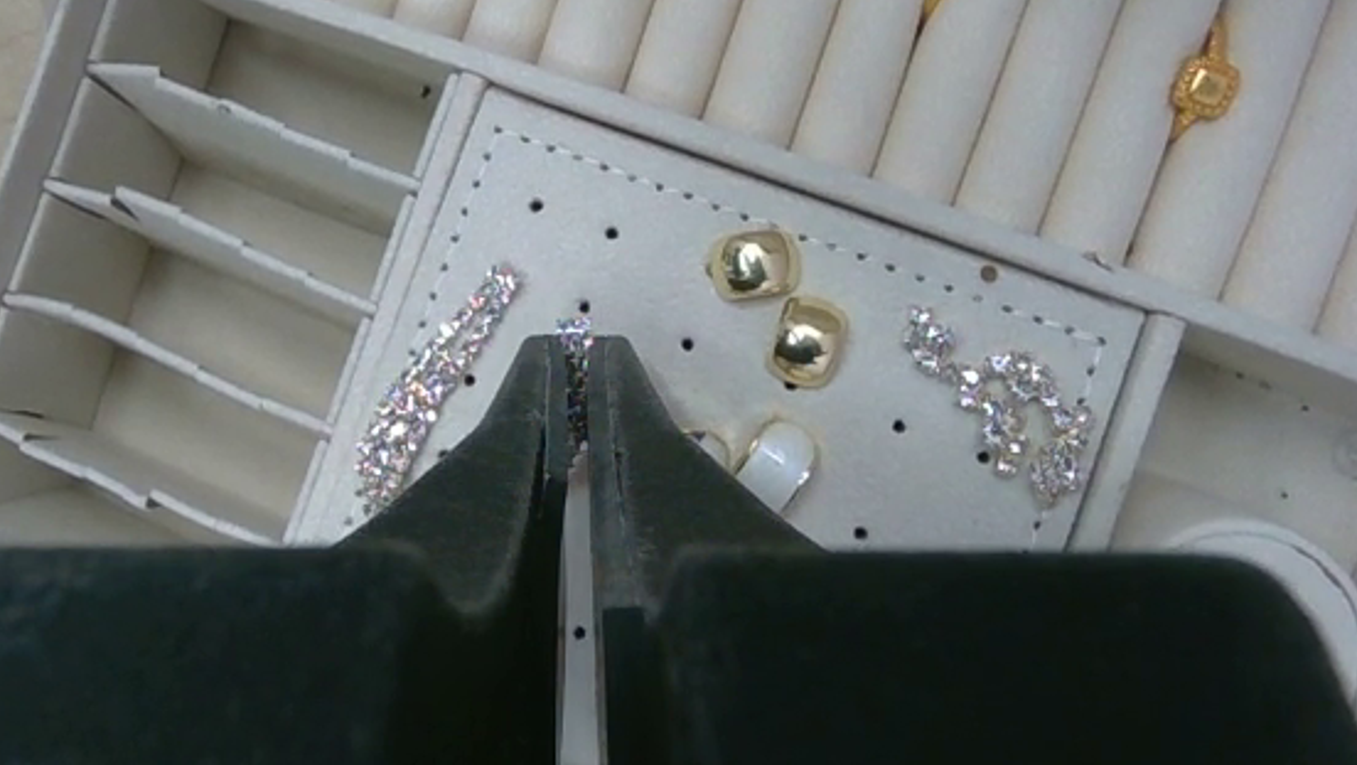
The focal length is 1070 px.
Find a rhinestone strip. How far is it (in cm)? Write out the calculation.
Pixel: (406, 412)
Endpoints: (361, 494), (495, 265)
Apparent size = sqrt((495 - 361)^2 + (494 - 265)^2) = 265 px
Physical size: about 4.0 cm
Depth = focal length * physical size / apparent size = 1070 * 4.0 / 265 = 16.2 cm
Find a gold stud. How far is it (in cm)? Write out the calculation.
Pixel: (812, 321)
Endpoints: (797, 387), (820, 301)
Apparent size = sqrt((820 - 797)^2 + (387 - 301)^2) = 89 px
Physical size: about 1.3 cm
Depth = focal length * physical size / apparent size = 1070 * 1.3 / 89 = 15.6 cm
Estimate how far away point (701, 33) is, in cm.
16.7
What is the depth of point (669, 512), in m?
0.084
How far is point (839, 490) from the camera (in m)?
0.152
